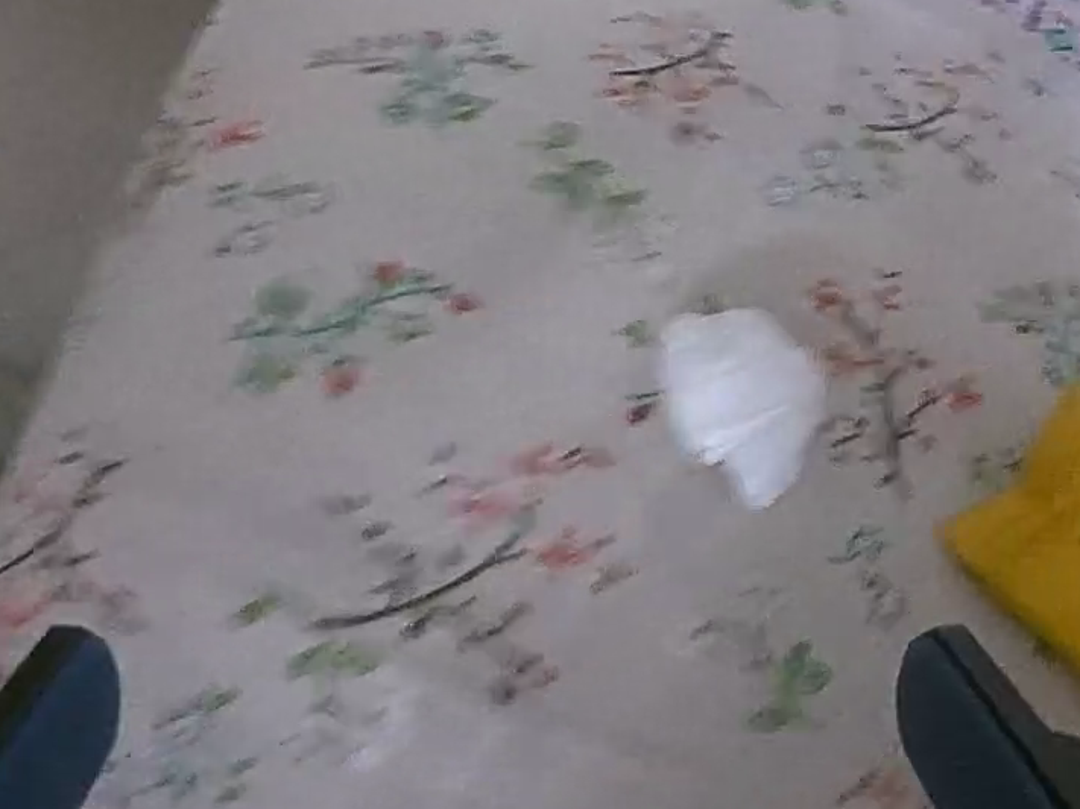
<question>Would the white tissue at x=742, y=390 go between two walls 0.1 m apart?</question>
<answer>yep</answer>
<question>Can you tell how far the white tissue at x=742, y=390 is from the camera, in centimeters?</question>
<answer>19.9</answer>
